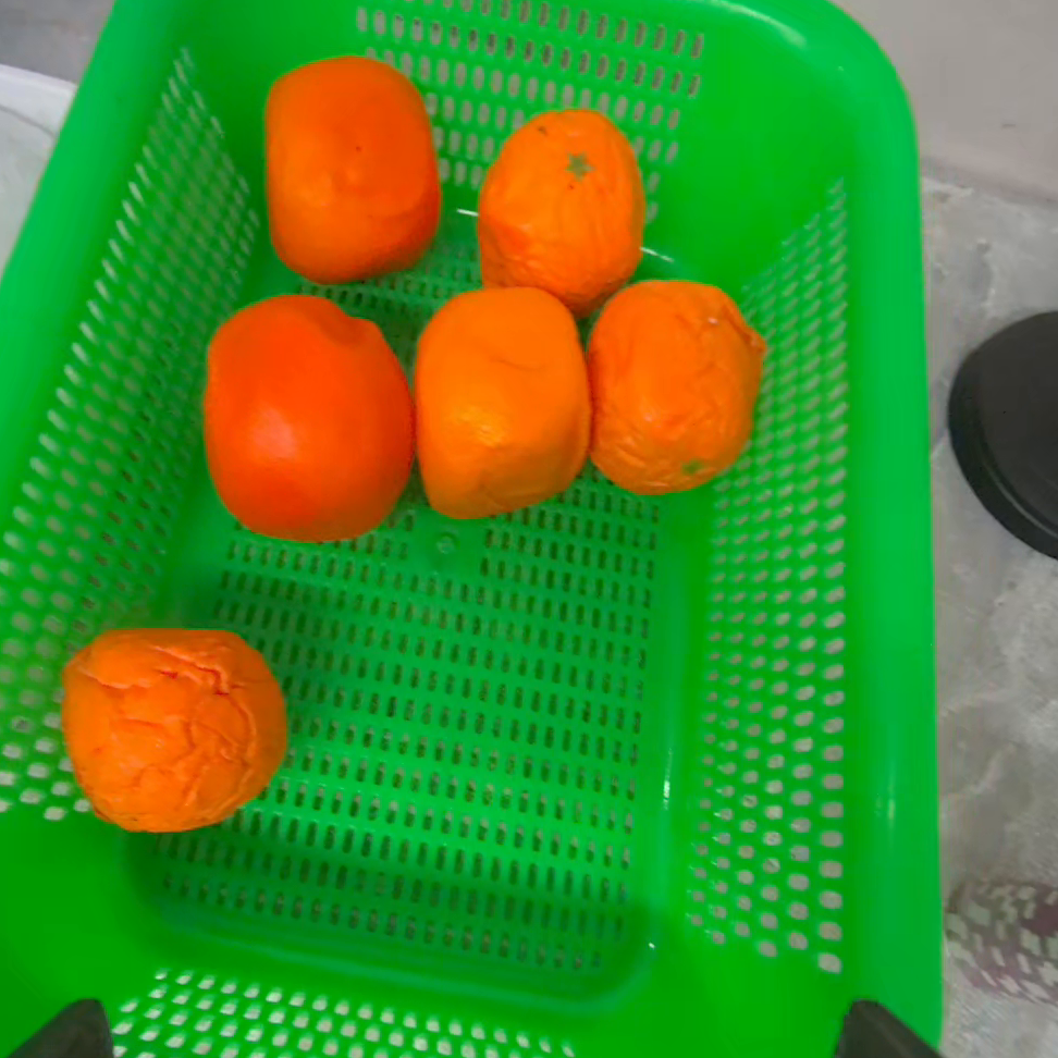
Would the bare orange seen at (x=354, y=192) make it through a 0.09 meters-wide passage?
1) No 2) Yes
2

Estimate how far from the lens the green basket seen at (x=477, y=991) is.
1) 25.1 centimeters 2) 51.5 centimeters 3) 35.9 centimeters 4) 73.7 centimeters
1

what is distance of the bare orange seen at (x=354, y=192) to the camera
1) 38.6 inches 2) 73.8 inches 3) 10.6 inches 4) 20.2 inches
3

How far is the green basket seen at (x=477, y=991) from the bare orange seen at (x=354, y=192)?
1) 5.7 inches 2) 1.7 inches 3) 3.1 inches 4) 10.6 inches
4

